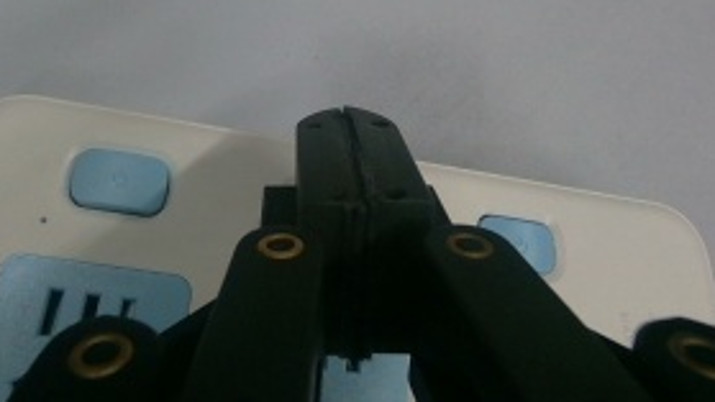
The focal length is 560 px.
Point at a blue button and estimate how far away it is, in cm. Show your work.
Pixel: (119, 177)
Endpoints: (73, 175), (167, 188)
Size in the image = sqrt((167 - 73)**2 + (188 - 175)**2) = 95 px
Real size ~ 1.8 cm
Depth = focal length * real size / size in the image = 560 * 1.8 / 95 = 10.6 cm
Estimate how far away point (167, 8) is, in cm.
16.0
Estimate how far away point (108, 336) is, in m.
0.059
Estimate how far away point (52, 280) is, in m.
0.099
